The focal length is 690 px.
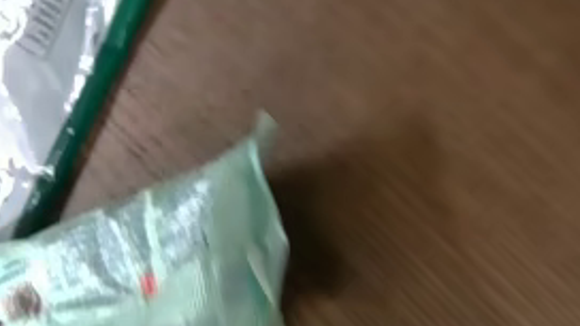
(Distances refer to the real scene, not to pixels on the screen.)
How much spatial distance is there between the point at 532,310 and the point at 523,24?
2.62 inches

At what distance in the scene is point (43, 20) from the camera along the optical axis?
20.9cm

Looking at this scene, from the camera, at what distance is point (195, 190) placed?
0.523ft

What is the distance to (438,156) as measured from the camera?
16.8 cm

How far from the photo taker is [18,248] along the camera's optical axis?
0.619ft

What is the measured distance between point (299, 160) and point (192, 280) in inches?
1.77

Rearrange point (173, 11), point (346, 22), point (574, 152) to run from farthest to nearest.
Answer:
point (173, 11) → point (346, 22) → point (574, 152)

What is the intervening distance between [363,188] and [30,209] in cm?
11.2

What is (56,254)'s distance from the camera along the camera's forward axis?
182 millimetres

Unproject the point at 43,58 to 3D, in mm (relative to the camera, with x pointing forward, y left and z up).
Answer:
(212, 73, 31)

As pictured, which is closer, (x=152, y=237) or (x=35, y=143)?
(x=152, y=237)

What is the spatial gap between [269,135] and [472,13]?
62mm

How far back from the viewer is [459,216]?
166mm

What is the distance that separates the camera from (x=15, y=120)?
0.723 feet

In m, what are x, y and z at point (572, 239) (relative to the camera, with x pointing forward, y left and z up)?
(0.154, -0.065, -0.018)

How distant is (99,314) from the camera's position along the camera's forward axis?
0.584 ft

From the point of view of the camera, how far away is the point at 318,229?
18.4cm

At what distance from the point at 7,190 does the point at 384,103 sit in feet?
0.421

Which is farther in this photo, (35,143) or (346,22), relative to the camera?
(35,143)

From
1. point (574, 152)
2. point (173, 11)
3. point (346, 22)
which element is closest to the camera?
point (574, 152)

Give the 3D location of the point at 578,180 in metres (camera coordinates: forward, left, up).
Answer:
(0.153, -0.065, -0.004)

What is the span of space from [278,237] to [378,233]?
0.107 ft
